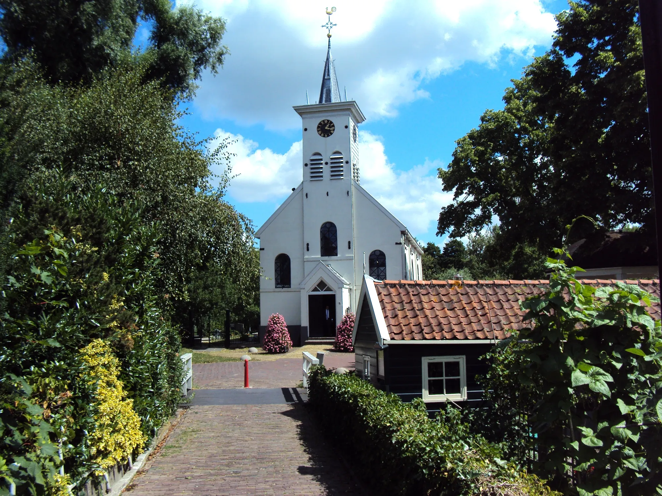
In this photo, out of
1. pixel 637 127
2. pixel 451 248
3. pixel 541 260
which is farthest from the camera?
pixel 451 248

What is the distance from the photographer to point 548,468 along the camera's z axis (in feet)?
14.9

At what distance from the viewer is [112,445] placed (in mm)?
6488

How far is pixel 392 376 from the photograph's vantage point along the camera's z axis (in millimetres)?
9594

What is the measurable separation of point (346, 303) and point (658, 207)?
2884 cm

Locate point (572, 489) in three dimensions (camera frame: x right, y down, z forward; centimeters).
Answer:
(200, 200, 472)

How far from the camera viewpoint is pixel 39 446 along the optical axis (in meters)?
4.68

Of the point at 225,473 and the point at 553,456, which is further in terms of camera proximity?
the point at 225,473

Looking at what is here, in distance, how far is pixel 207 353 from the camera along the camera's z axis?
29.5 meters

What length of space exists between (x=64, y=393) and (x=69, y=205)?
302cm

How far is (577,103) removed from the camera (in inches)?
747

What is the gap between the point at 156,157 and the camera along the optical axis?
13312 mm

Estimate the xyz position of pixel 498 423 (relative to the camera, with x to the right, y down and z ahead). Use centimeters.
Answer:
(230, 241, 783)

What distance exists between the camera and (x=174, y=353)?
40.2 feet

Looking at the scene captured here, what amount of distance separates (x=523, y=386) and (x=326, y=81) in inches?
1243

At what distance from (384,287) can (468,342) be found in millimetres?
1830

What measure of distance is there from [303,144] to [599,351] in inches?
1187

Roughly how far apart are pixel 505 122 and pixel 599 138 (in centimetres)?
830

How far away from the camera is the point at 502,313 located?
10148mm

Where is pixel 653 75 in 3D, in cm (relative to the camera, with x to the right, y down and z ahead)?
(186, -100, 329)

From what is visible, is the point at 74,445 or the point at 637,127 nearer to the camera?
the point at 74,445

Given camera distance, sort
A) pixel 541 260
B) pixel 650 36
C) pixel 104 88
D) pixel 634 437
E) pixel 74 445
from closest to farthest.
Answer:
pixel 650 36
pixel 634 437
pixel 74 445
pixel 104 88
pixel 541 260

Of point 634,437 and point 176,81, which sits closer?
point 634,437
